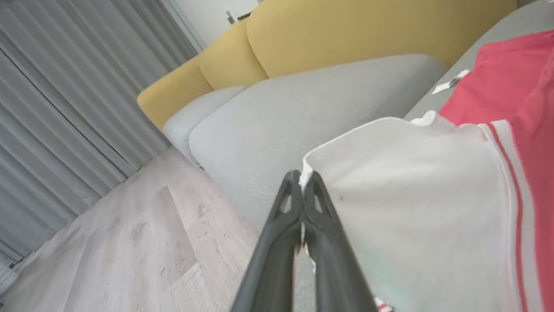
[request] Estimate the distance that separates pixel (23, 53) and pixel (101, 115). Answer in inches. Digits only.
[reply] 33.5
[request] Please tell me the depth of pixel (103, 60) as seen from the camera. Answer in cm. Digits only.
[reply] 292.3
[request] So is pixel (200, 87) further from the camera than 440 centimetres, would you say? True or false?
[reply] False
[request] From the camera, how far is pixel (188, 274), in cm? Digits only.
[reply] 102.0
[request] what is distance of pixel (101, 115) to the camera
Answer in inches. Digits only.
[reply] 117.8
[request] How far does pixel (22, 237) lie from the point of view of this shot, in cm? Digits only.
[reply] 283.4
